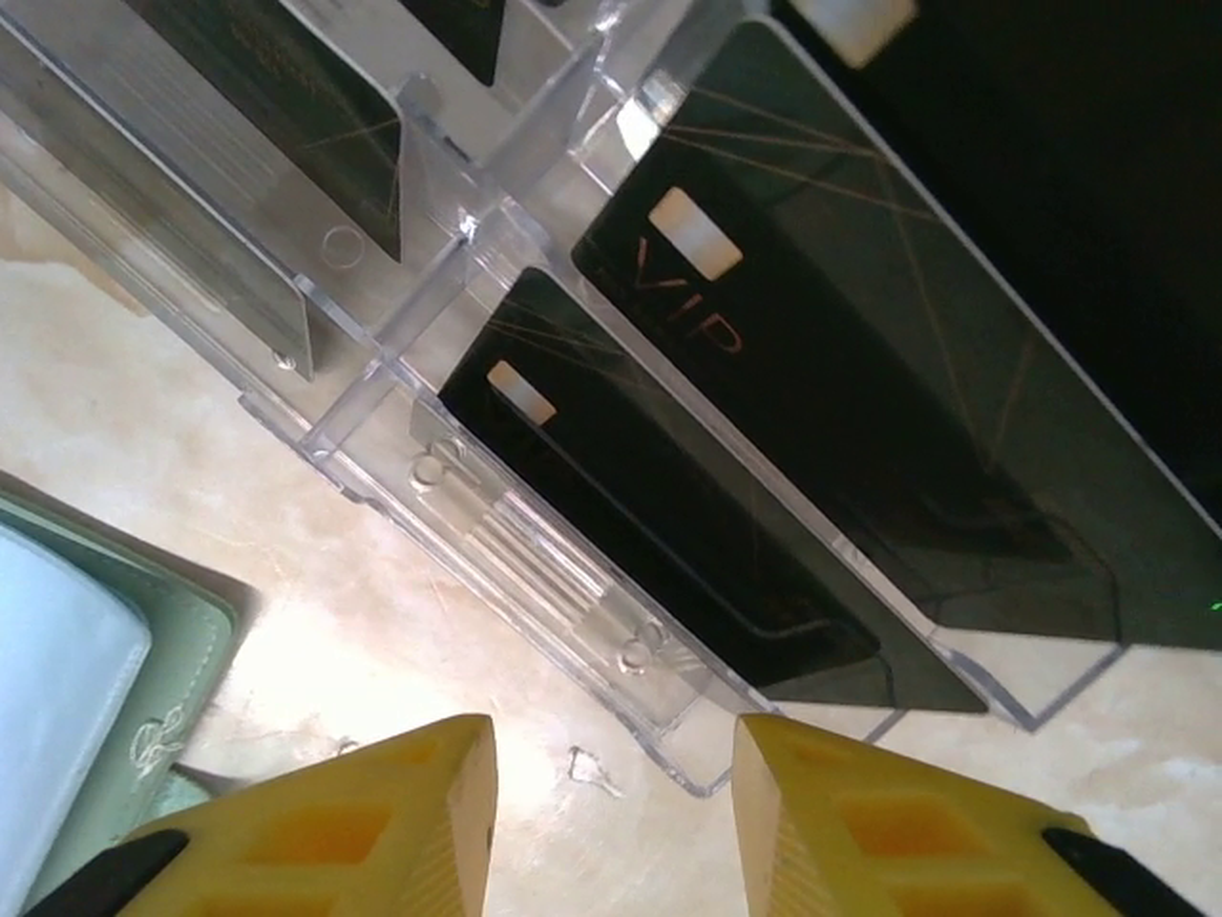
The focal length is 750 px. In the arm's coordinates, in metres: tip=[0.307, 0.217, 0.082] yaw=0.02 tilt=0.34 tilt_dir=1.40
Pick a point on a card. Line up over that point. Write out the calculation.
Card: pixel (545, 390)
Going straight down, the gripper lands at: (590, 592)
Gap right in the image ~ -0.008 m
Gap up in the image ~ 0.045 m
Image right, in the arm's axes = (cos(yaw), sin(yaw)) = (cos(0.02), sin(0.02)) = (1.000, 0.020)
Image up, in the arm's axes = (-sin(yaw), cos(yaw)) = (-0.020, 1.000)
Move = gap right * image right + gap up * image up = -0.008 * (1.000, 0.020) + 0.045 * (-0.020, 1.000) = (-0.009, 0.045) m
New position = tip + move = (0.307, 0.217) + (-0.009, 0.045) = (0.298, 0.262) m
Distance to move = sqrt((-0.009)**2 + 0.045**2) = 0.046 m
Lined up before moving (within 0.02 m)? 0.046 >= 0.02, so no
